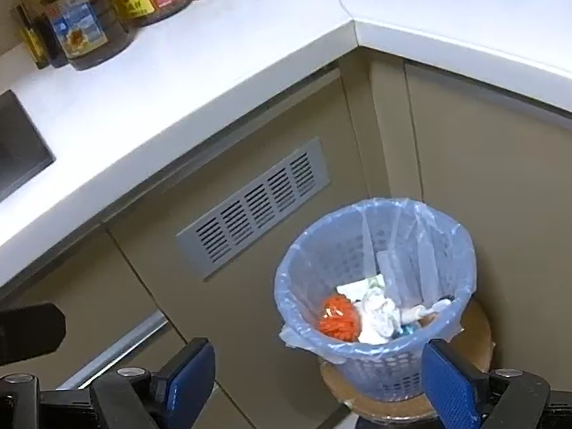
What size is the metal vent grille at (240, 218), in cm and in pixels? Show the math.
Real span ≈ 22.5 cm
Opposite edges: (187, 259), (323, 157)
Span in pixels = √((323 − 187)² + (259 − 157)²) = 170 px
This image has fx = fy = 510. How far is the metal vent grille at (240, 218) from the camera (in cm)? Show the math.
Depth = focal length × real span ÷ span in pixels = 510 × 22.5 ÷ 170 = 67.5 cm
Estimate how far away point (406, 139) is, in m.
0.70
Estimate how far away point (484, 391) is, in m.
0.10
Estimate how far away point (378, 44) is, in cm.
58.1
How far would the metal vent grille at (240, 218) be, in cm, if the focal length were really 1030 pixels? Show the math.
Depth = focal length × real span ÷ span in pixels = 1030 × 22.5 ÷ 170 = 136.3 cm
